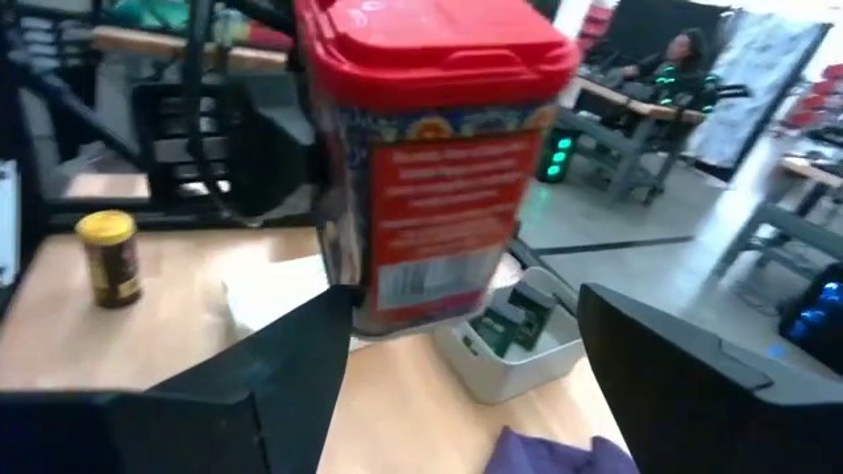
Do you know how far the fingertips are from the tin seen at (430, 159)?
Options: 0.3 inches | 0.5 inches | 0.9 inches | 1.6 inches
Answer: 1.6 inches
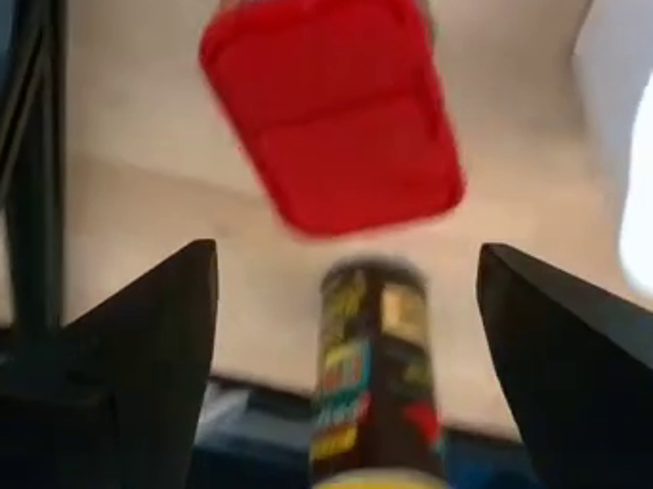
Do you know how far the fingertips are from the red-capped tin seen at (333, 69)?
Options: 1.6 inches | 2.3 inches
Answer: 1.6 inches
